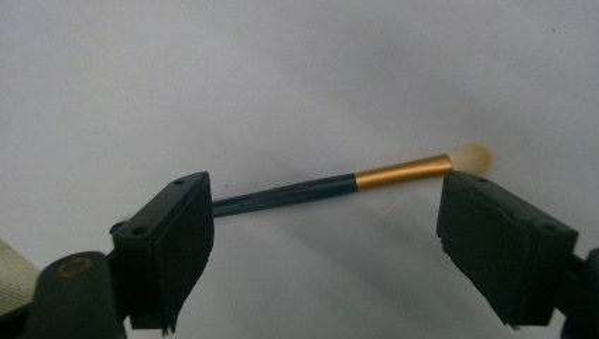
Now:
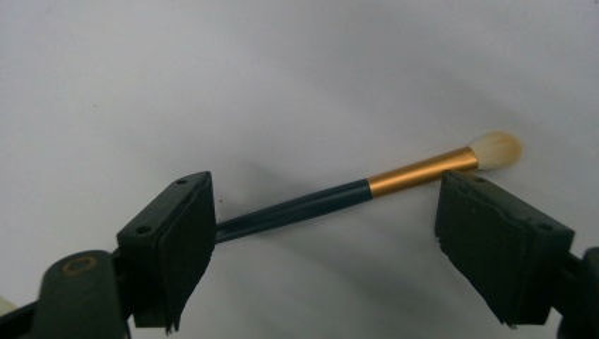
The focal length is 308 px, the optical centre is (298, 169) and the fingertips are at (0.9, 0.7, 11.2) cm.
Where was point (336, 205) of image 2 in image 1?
[326, 193]
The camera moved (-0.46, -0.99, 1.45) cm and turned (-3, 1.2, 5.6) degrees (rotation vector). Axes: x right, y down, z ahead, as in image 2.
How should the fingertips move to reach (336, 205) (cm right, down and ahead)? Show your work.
Same point in image 1: (326, 193)
Lens distortion: small
With the camera's turn undone = (326, 193) rotated by (3, -1.2, -5.6) degrees = (321, 174)
Parallax in y = 174 - 205 = -31 px
Pixels from centre = 174 - 169 = 5 px
Depth = (focal length × move down - pixels from centre × move ahead) / parallax = (308 × (-0.99) - 5 × 1.45) / (-31) = (-304.92 - 7.25) / (-31) = -312.17 / (-31) = 10.1 cm
Right of the camera = (x - centre x) × depth / focal length = (336 - 298) × 10.1 / 308 = 1.2 cm
Down from the camera = (y - centre y) × depth / focal length = (205 - 169) × 10.1 / 308 = 1.2 cm
Offset = (right, down, depth) - fingertips = (1.2, 1.2, 10.1) - (0.9, 0.7, 11.2) = (0.3, 0.5, -1.1) cm
If I closed now, would that point be between the fingertips? yes
